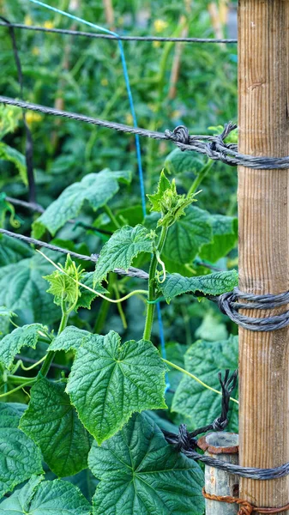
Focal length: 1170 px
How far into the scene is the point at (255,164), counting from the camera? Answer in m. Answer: 1.15 meters.
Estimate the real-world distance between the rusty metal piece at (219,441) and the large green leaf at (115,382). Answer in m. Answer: 0.13 meters.
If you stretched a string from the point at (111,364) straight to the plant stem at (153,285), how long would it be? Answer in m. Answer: 0.10 meters.
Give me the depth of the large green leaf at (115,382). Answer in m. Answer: 1.25 meters.
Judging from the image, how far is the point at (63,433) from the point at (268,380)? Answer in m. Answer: 0.29 meters.
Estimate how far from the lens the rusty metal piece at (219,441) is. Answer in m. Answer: 1.28 meters.
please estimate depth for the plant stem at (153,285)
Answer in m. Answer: 1.29 meters.
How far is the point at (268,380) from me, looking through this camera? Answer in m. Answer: 1.18 meters.
